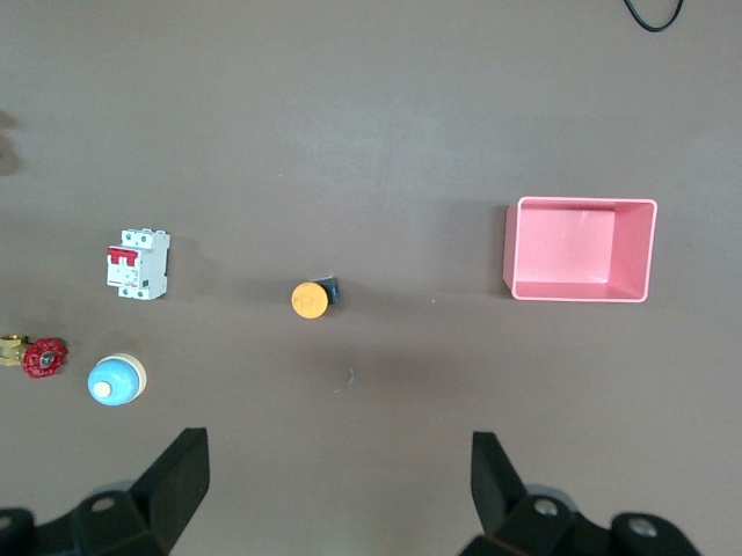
### how much further forward from fingertips to the yellow button at pixel column 310, row 301
Measure in cm. Leave out the unit.
31.6

### I'm aiming for the yellow button at pixel column 310, row 301: left or right from here?
left

